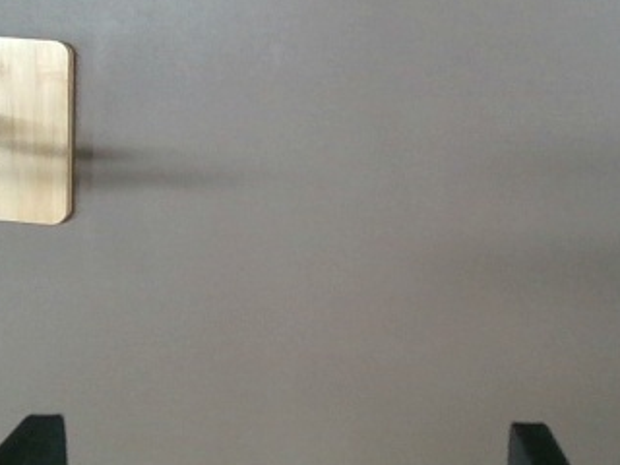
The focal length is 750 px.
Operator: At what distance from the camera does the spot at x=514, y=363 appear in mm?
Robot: 681
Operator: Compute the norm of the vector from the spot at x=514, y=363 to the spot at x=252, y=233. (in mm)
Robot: 263
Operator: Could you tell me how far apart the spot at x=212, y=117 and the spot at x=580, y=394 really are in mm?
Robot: 414
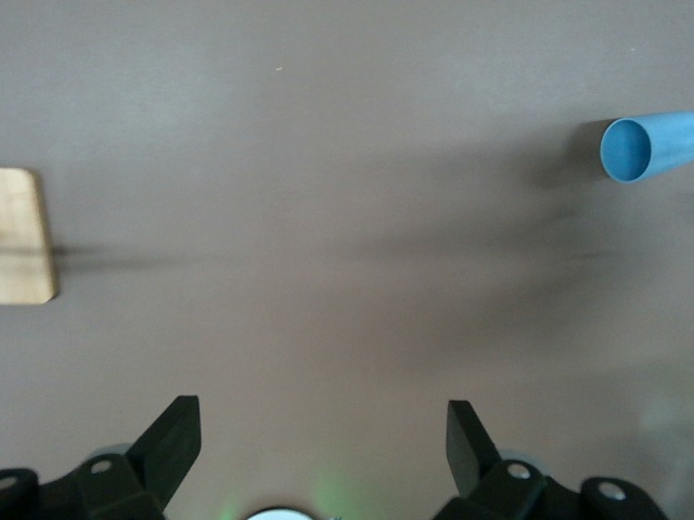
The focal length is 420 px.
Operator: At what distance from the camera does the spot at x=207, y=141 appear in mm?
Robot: 484
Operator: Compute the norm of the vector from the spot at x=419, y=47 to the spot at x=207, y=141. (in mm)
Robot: 267
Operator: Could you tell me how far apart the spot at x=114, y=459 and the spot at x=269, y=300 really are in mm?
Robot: 444
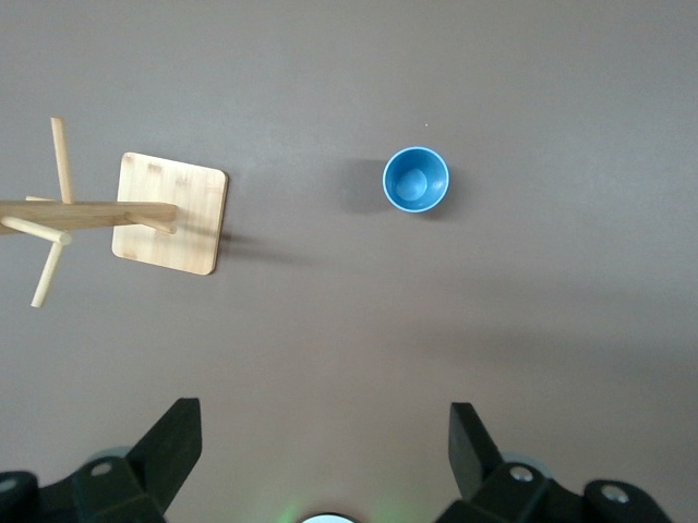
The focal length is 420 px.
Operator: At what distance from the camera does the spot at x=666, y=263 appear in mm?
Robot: 606
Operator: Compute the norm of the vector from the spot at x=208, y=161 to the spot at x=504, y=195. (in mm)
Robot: 437
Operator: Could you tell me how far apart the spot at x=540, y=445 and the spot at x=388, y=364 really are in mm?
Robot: 270
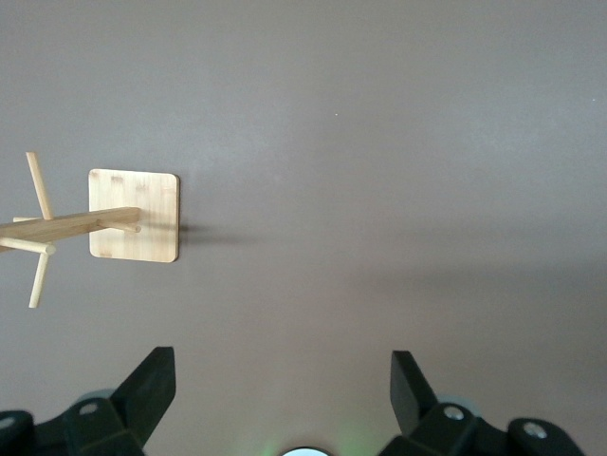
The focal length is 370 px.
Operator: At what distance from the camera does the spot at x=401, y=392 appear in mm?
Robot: 134
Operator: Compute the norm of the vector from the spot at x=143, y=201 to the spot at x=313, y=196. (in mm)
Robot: 304
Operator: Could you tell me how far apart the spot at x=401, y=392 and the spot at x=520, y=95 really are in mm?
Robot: 656
